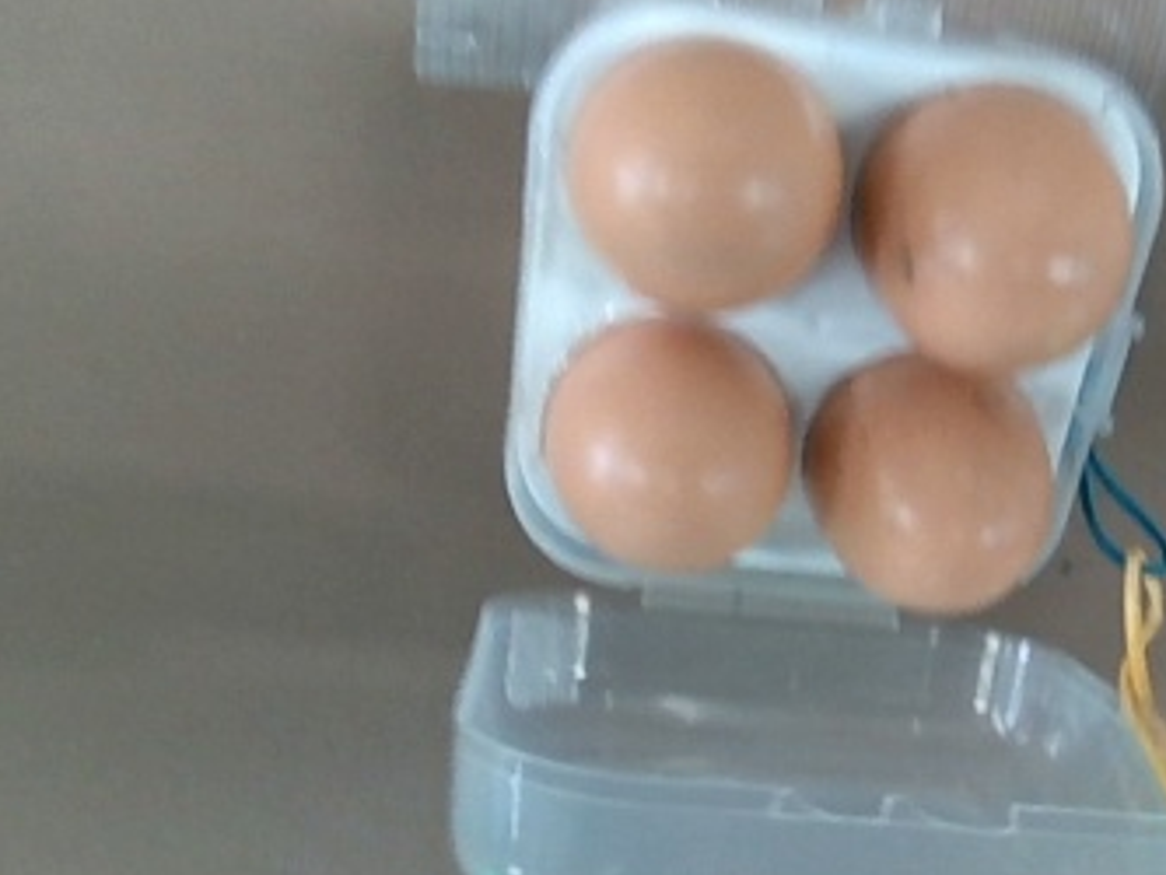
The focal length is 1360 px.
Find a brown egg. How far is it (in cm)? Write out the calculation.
Position in the image: (702, 145)
Endpoints: (568, 175), (842, 175)
Span in the image = 842 - 568 = 274 px
Physical span ≈ 4.1 cm
Depth = focal length · physical span / span in the image = 1360 · 4.1 / 274 = 20.4 cm
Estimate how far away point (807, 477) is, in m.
0.242
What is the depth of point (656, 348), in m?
0.218
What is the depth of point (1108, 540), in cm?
29.6
